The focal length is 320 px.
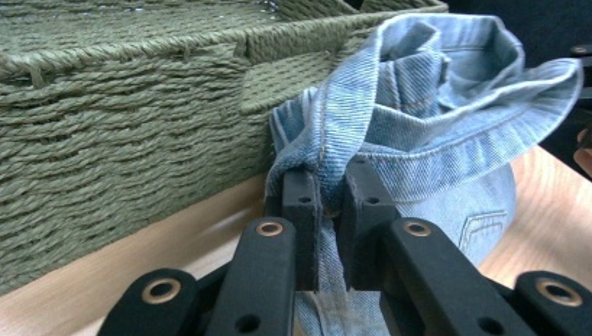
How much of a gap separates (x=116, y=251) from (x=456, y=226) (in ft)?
0.634

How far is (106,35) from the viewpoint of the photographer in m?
0.314

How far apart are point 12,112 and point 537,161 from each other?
48.7 cm

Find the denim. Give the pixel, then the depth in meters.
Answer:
(351, 132), 0.106 meters

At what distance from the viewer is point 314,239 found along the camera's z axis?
0.082 m

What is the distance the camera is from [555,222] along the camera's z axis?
1.045ft

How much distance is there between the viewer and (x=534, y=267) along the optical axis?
0.885ft

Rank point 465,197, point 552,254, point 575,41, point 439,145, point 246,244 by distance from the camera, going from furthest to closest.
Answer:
point 575,41, point 552,254, point 465,197, point 439,145, point 246,244

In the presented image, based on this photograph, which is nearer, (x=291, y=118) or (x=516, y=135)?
(x=516, y=135)

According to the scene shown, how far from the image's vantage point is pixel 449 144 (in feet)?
0.455

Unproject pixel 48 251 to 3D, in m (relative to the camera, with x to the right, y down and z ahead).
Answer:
(-0.127, 0.043, 0.159)

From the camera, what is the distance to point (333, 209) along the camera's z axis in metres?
0.101

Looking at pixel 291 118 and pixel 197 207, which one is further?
pixel 197 207

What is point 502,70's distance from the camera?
190mm

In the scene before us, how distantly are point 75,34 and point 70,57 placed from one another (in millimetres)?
253

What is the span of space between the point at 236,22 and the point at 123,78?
1.040ft

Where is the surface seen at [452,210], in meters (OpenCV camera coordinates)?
(0.082, 0.022, 0.164)

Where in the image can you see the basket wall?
(119, 141)

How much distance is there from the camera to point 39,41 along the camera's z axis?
0.925ft
